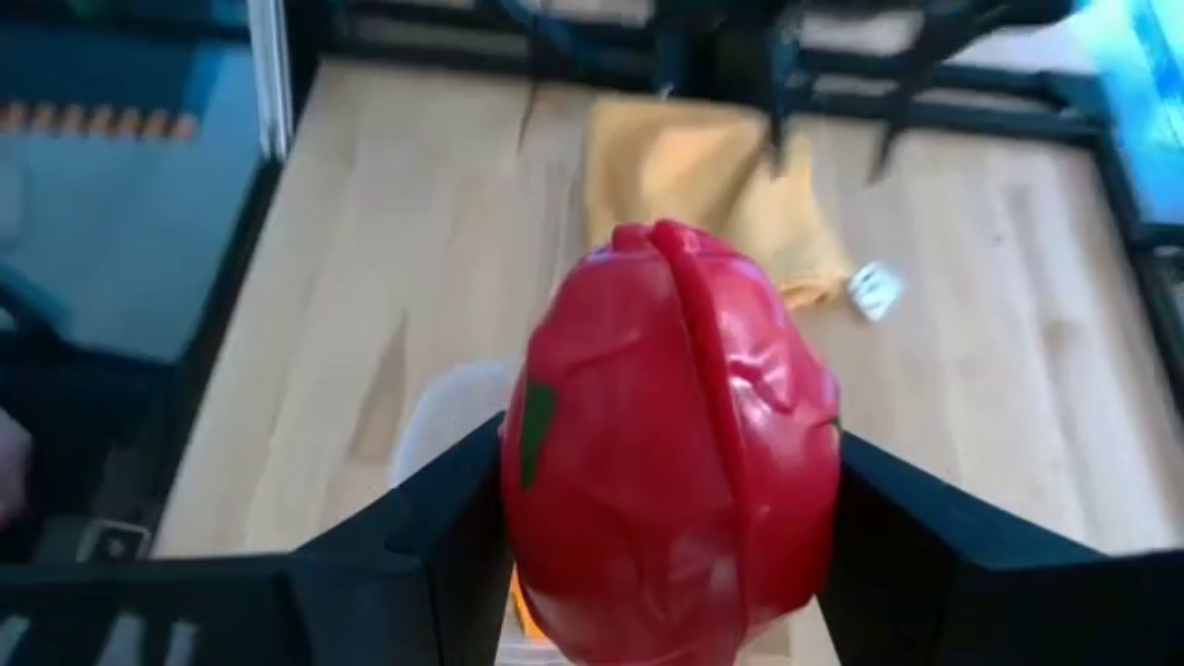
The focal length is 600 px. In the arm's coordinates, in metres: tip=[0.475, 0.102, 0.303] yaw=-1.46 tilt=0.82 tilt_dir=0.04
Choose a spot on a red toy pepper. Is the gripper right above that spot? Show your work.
Red toy pepper: pixel (670, 441)
Going straight down, the gripper lands at: (661, 437)
Gap right in the image ≈ -0.004 m
Gap up in the image ≈ -0.011 m
Image right, in the arm's axes = (cos(yaw), sin(yaw)) = (cos(-1.46), sin(-1.46)) = (0.111, -0.994)
Image up, in the arm's axes = (-sin(yaw), cos(yaw)) = (0.994, 0.111)
Move = gap right × image right + gap up × image up = -0.004 × (0.111, -0.994) + (-0.011) × (0.994, 0.111) = (-0.011, 0.003) m
Goal = tip + move = (0.475, 0.102) + (-0.011, 0.003) = (0.464, 0.105) m
Length of the move = √((-0.011)² + 0.003²) = 0.011 m
Lined up (within 0.02 m)? 0.011 < 0.02, so yes
